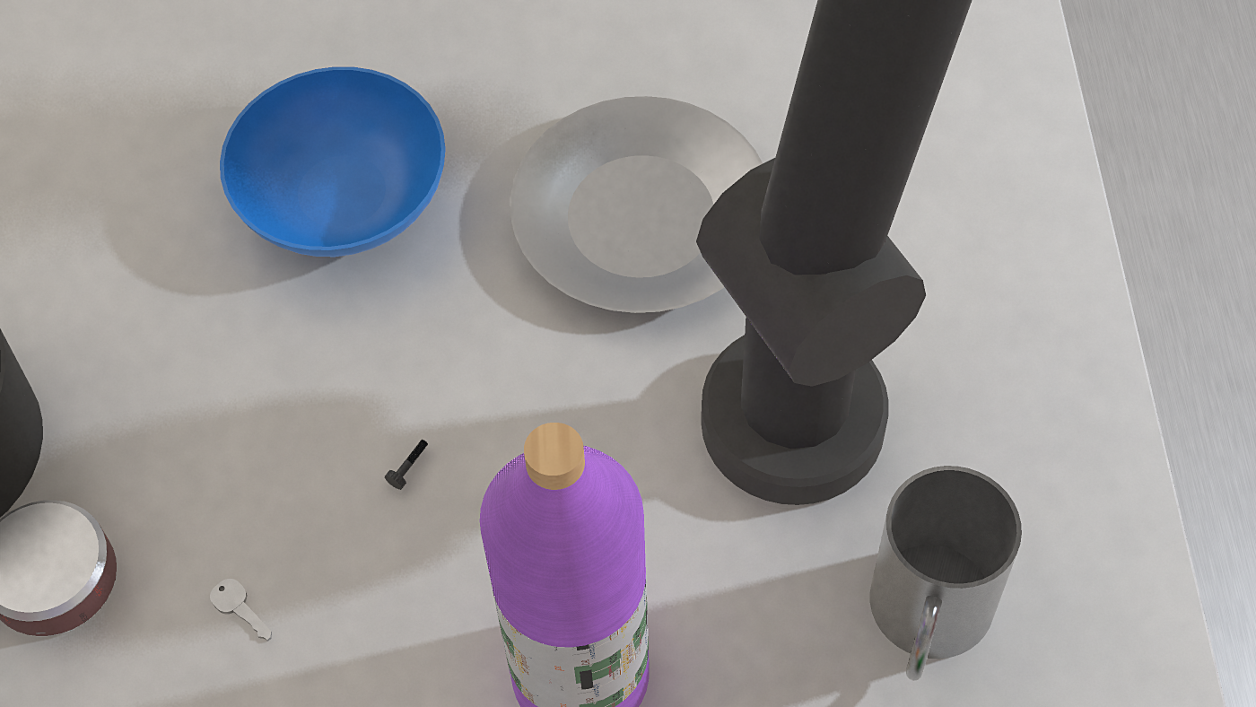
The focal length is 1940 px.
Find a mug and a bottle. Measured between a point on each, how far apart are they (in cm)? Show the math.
Mug: pixel (948, 546), depth ≈ 126.9 cm
Bottle: pixel (569, 573), depth ≈ 100.8 cm
Gap in the image plane ≈ 24.1 cm
Depth gap = 126.9 - 100.8 = 26.1 cm
Total distance = √(gap in the image plane² + depth gap²) = √(24.1² + 26.1²) = 35.5 cm
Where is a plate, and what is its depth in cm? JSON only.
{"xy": [627, 201], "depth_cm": 141.4}
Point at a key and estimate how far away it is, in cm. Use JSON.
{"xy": [237, 605], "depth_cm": 126.1}
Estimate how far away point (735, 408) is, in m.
1.291
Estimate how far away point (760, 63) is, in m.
1.481
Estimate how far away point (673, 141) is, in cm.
143.4
